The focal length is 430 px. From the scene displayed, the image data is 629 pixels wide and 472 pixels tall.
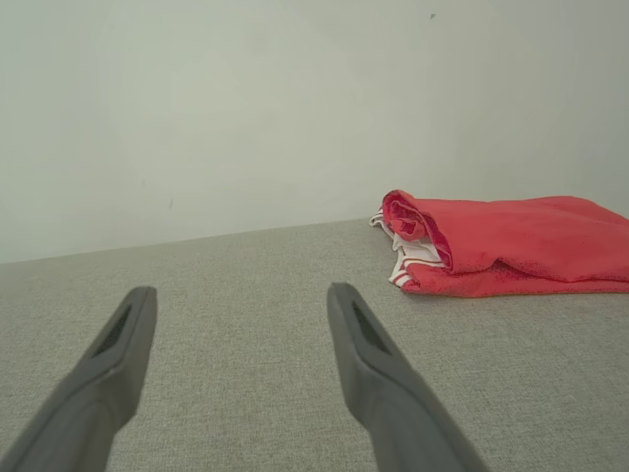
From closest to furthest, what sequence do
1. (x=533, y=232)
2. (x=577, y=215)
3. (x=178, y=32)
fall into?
(x=533, y=232) < (x=577, y=215) < (x=178, y=32)

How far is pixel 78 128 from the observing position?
57.5 cm

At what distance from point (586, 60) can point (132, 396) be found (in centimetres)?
71.1

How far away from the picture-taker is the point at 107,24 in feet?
1.772

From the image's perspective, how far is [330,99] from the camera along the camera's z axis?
1.971 feet

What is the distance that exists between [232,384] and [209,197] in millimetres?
422

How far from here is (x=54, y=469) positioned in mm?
55

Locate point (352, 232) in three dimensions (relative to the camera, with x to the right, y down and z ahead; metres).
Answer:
(0.038, -0.003, 0.451)

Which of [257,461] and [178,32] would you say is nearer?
[257,461]

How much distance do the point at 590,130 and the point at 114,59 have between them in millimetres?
652

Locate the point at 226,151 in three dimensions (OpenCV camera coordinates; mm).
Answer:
(-124, -119, 609)

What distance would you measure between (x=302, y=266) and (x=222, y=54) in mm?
338

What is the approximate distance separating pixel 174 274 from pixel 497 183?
1.621 feet

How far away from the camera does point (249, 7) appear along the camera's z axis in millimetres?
555

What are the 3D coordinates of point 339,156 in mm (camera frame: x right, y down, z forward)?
(34, -111, 628)

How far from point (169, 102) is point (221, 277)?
321 mm

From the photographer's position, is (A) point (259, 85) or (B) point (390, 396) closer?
(B) point (390, 396)

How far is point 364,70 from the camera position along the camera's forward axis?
594mm

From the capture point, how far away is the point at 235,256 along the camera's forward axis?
411 millimetres

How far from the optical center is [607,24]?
0.605 metres

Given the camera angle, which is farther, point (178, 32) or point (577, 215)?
point (178, 32)

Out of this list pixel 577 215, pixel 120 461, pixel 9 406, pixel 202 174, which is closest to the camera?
pixel 120 461

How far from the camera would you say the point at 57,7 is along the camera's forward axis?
1.731 ft
